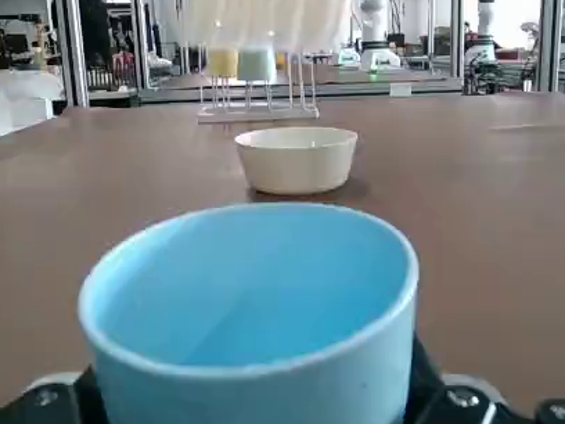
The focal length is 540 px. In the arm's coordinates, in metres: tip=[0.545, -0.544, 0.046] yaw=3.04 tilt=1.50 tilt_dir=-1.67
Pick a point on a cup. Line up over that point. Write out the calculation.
Cup: pixel (252, 334)
Spot straight below the gripper: (274, 334)
Offset right in the image ~ -0.005 m
Offset up in the image ~ -0.008 m
Image right, in the arm's axes = (cos(yaw), sin(yaw)) = (cos(3.04), sin(3.04)) = (-0.995, 0.101)
Image up, in the arm's axes = (-sin(yaw), cos(yaw)) = (-0.101, -0.995)
Move = offset right * image right + offset up * image up = -0.005 * (-0.995, 0.101) + (-0.008) * (-0.101, -0.995) = (0.006, 0.007) m
Target = tip + move = (0.545, -0.544) + (0.006, 0.007) = (0.551, -0.537) m
Distance to move = sqrt(0.006**2 + 0.007**2) = 0.009 m
Lined up before the move (within 0.02 m)? 0.009 < 0.02, so yes
